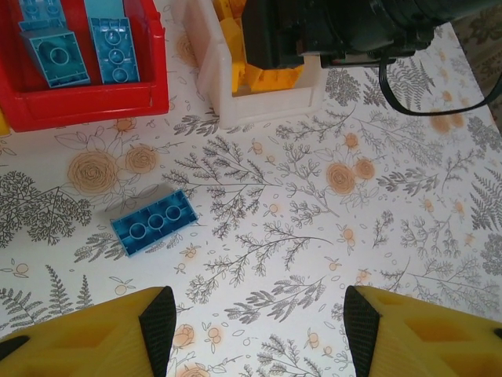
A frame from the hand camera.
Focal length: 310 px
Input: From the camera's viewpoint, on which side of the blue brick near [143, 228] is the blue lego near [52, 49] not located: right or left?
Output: Right
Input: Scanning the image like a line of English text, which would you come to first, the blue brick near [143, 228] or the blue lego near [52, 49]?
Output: The blue lego
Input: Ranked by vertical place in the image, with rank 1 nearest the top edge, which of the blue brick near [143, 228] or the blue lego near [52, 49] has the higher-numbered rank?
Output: The blue brick
